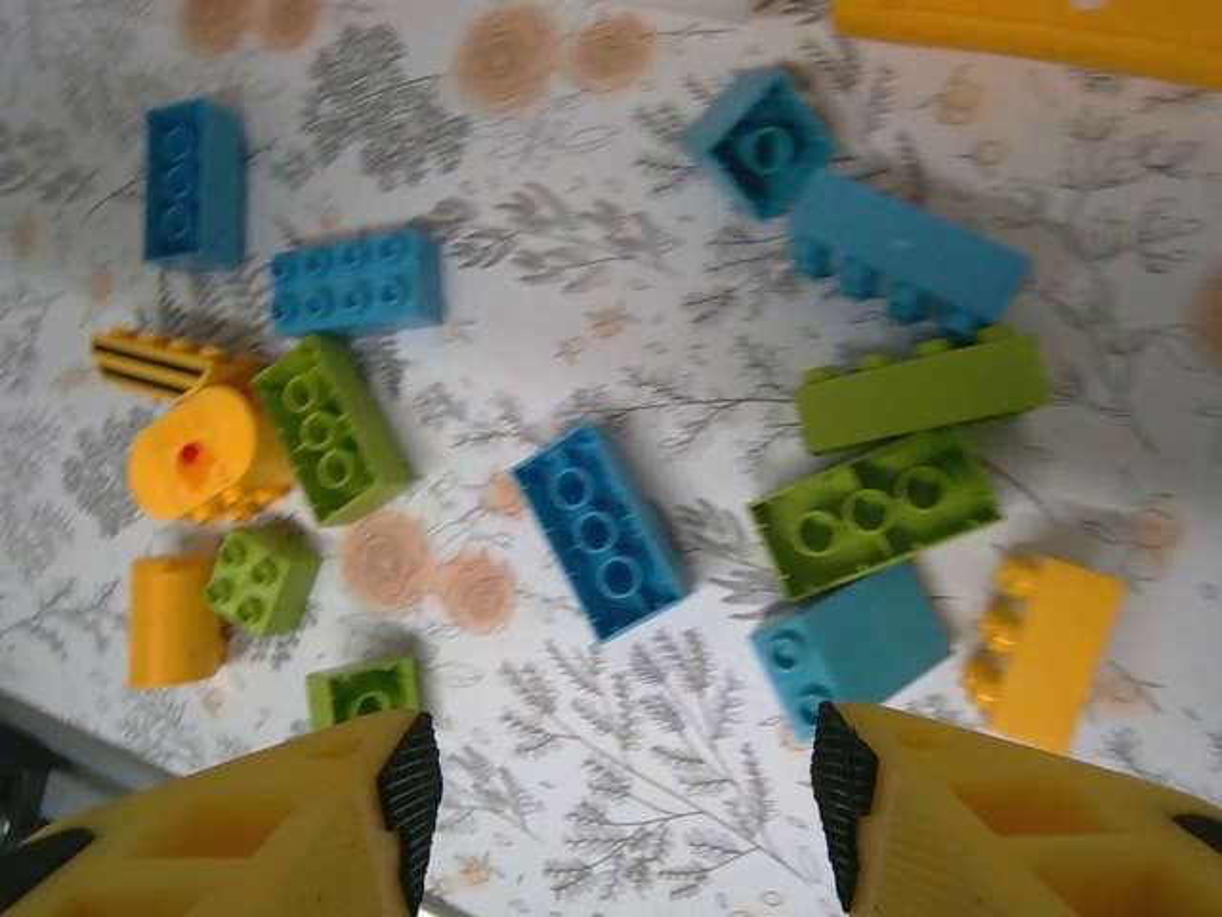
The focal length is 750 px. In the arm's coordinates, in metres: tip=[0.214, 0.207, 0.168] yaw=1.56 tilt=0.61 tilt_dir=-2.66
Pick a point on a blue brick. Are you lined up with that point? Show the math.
Blue brick: pixel (598, 532)
Spot straight below the gripper: (760, 617)
Error right in the picture: about -0.051 m
Error up in the picture: about 0.025 m
Picture right, in the arm's axes = (cos(yaw), sin(yaw)) = (cos(1.56), sin(1.56)) = (0.011, 1.000)
Picture up, in the arm's axes = (-sin(yaw), cos(yaw)) = (-1.000, 0.011)
Move = error right * picture right + error up * picture up = -0.051 * (0.011, 1.000) + 0.025 * (-1.000, 0.011) = (-0.026, -0.051) m
Goal = tip + move = (0.214, 0.207) + (-0.026, -0.051) = (0.188, 0.156) m
Distance to move = sqrt((-0.026)^2 + (-0.051)^2) = 0.057 m
Lined up (within 0.02 m)? 0.057 >= 0.02, so no
